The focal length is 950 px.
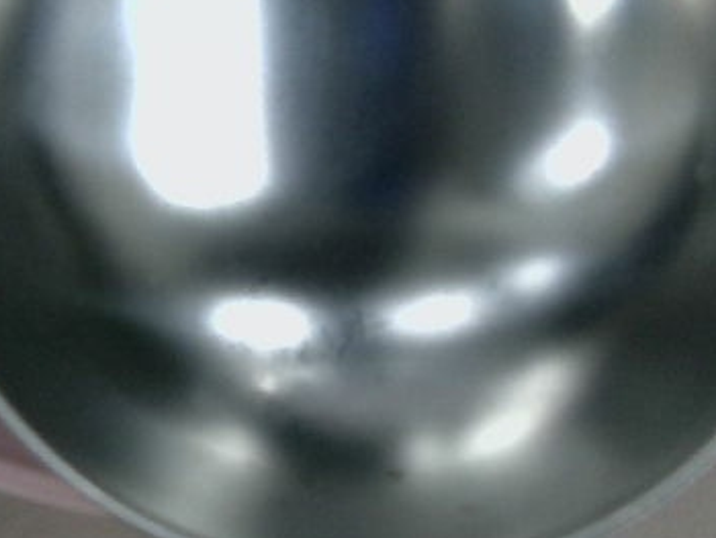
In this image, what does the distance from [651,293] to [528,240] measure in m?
0.015

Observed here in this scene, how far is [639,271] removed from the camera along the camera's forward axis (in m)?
0.113

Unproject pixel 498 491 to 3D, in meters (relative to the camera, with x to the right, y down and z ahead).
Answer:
(0.016, 0.025, 0.108)

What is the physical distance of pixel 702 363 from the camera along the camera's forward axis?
109 millimetres

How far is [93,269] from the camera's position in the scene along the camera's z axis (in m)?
0.108

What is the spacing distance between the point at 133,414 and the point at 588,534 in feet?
0.170

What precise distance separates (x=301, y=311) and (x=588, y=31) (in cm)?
4.8

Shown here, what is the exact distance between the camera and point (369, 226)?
0.387 ft

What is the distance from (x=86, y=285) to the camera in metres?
0.108

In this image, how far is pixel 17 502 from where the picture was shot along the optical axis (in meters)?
0.203

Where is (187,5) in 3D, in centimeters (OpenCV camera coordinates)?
(-2.1, -3.3, 11.8)

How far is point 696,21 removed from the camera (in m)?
0.111

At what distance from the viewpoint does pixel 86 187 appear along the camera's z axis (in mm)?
110

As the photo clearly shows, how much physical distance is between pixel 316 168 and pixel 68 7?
0.115 ft

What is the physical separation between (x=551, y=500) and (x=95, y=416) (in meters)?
0.052

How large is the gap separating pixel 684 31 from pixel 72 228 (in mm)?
73

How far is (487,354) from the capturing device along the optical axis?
0.115 meters

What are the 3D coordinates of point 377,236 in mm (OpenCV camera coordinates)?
(2, -4, 118)
